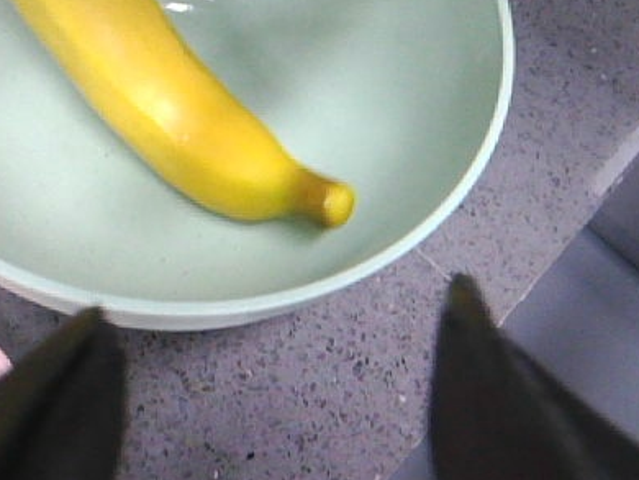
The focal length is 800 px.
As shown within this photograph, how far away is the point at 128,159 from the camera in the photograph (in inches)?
11.21

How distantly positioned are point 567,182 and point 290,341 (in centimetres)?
14.2

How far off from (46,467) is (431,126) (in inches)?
7.28

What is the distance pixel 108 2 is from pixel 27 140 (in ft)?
0.199

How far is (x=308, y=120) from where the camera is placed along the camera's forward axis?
299mm

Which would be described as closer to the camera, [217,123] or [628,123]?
[217,123]

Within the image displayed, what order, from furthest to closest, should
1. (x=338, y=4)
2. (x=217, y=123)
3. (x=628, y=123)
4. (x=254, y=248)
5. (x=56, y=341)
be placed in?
(x=628, y=123), (x=338, y=4), (x=254, y=248), (x=217, y=123), (x=56, y=341)

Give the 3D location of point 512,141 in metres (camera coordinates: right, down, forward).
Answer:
(0.082, -0.042, 0.345)

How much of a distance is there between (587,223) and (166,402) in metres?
0.192

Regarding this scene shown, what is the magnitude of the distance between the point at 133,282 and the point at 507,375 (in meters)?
0.176

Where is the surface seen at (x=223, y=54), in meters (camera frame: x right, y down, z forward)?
(-0.037, -0.072, 0.307)

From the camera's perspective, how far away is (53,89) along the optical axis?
0.938 ft

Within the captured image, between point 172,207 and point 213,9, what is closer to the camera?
point 172,207

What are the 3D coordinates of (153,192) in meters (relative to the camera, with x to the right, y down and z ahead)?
(-0.059, -0.017, 0.282)

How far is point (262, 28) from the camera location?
30.8cm

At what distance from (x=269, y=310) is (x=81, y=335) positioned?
0.090 metres

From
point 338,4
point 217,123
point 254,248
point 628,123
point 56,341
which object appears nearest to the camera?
point 56,341

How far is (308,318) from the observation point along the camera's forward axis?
290mm

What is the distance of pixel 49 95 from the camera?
28.4 cm

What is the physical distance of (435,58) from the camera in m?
0.260

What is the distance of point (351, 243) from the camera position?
24.3 centimetres

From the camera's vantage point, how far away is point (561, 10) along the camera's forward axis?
0.384 m
